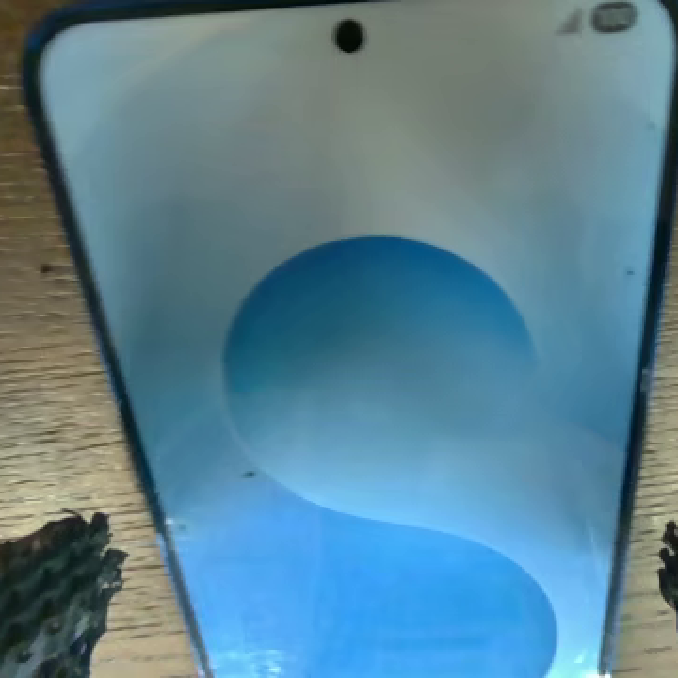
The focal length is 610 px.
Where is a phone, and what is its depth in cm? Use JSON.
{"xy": [366, 177], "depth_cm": 8.2}
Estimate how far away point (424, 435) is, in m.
0.094
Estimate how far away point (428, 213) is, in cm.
8.4
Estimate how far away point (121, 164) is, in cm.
8.0
